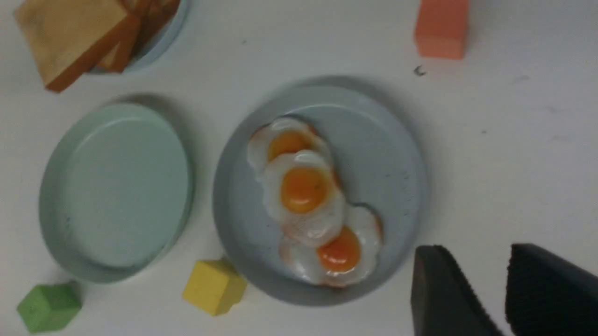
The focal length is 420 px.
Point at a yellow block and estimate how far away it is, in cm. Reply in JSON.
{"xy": [217, 285], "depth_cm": 34.3}
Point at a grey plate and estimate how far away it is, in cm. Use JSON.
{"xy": [379, 162], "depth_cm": 34.7}
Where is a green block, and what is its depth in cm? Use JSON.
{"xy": [48, 307], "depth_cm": 39.9}
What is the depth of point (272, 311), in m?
0.358
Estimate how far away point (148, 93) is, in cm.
45.5
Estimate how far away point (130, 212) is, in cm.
42.7
